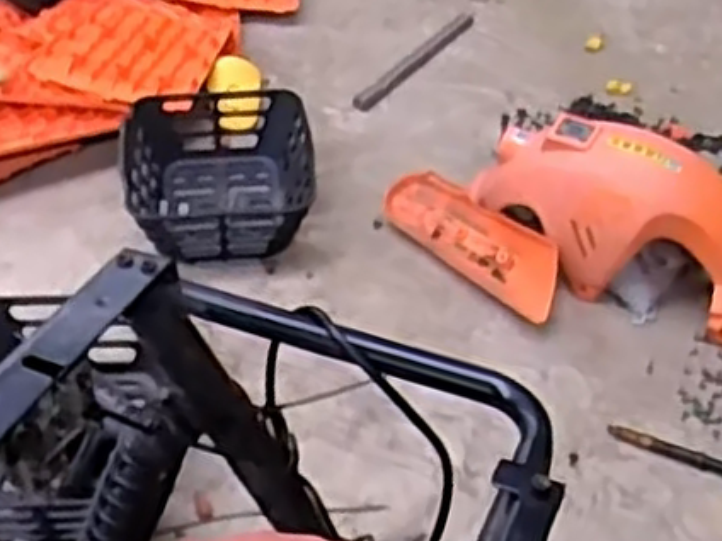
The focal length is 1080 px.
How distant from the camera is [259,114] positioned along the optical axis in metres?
1.90

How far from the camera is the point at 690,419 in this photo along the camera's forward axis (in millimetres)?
1436

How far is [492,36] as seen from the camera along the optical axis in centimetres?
229.2

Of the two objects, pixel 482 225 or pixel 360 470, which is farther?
pixel 482 225

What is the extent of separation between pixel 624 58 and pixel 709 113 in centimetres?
24.0

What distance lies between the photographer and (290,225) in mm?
1651

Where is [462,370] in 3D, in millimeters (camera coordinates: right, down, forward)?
(53, 52, 560)

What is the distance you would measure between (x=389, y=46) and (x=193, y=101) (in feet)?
1.62

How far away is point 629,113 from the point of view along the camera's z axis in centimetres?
206.6

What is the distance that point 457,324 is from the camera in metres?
1.57

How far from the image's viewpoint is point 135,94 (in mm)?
1877

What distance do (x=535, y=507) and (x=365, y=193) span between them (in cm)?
141.7

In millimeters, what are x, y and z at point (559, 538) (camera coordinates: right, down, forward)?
(235, 318, 1278)

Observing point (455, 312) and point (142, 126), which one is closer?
point (455, 312)

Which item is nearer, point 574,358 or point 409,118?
point 574,358

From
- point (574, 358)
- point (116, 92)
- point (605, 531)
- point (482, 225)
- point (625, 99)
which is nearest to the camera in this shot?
point (605, 531)

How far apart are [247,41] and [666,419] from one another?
1.20 meters

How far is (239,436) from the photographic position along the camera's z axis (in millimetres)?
679

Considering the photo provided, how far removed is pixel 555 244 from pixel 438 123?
1.620 feet

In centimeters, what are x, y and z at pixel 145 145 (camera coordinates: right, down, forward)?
(-36.2, -21.1, 181.4)

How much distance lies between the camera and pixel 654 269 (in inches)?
61.86

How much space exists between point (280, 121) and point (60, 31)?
497 mm

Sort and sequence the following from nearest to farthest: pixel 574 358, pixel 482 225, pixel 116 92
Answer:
pixel 574 358 → pixel 482 225 → pixel 116 92
